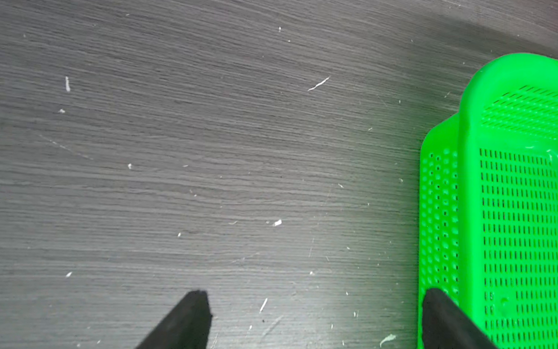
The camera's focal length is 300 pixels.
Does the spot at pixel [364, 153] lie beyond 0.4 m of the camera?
no
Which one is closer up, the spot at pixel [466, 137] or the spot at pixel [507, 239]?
the spot at pixel [466, 137]
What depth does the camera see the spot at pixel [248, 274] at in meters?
approx. 0.245 m
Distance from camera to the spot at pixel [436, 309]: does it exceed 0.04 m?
yes
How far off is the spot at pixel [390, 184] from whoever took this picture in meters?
approx. 0.271 m
